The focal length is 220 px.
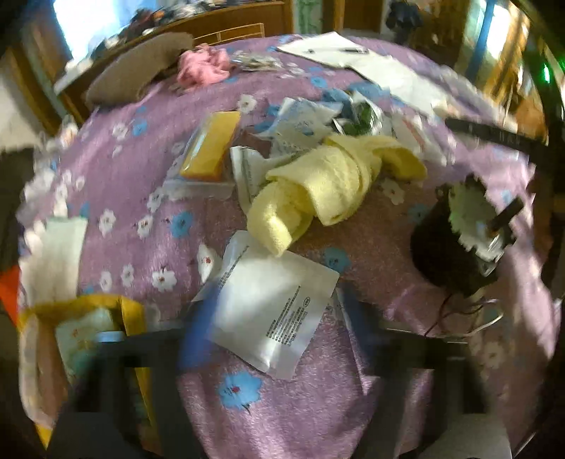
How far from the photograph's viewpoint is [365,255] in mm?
136

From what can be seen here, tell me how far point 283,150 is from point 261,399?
6.40 inches

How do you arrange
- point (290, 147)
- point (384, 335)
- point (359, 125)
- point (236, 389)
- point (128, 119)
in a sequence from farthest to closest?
point (128, 119), point (359, 125), point (290, 147), point (236, 389), point (384, 335)

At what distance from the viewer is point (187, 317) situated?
8.3cm

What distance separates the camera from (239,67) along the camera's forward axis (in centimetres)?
25.7

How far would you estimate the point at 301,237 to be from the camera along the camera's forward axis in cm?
14.4

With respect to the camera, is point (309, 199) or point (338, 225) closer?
point (309, 199)

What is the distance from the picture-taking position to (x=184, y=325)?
0.077 metres

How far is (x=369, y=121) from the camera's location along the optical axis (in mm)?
165

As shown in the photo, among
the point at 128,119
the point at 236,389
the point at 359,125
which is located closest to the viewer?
the point at 236,389

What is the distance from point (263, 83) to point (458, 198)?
25.2 centimetres

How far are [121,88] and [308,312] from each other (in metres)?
0.418

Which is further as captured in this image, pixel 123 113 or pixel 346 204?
pixel 123 113

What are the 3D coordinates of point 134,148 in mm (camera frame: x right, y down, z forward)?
(-170, -96, 201)

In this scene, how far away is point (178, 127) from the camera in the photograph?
0.680ft

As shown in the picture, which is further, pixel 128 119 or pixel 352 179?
pixel 128 119

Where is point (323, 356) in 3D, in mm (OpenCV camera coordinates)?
(25, 73, 110)

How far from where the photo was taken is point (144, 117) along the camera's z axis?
0.231 meters

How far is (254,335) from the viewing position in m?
0.118

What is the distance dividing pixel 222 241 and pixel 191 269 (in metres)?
0.029

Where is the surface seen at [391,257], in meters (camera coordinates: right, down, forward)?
(0.076, 0.018, 0.134)

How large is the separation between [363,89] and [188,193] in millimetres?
196

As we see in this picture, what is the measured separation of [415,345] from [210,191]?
0.523ft
